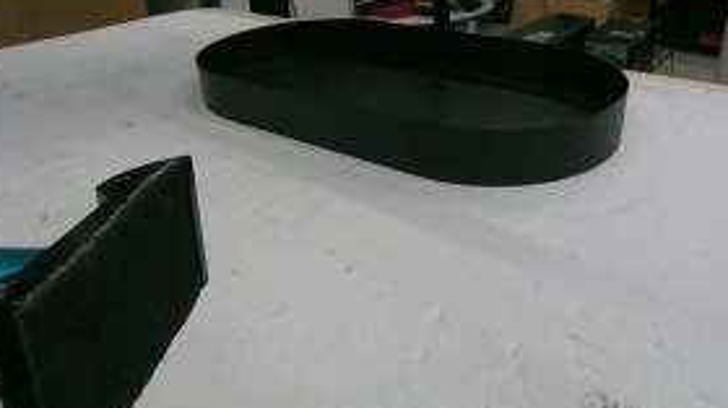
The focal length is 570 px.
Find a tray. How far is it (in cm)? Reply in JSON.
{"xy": [466, 110], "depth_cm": 35.7}
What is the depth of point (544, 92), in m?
0.376
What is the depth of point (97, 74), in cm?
46.6
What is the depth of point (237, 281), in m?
0.211
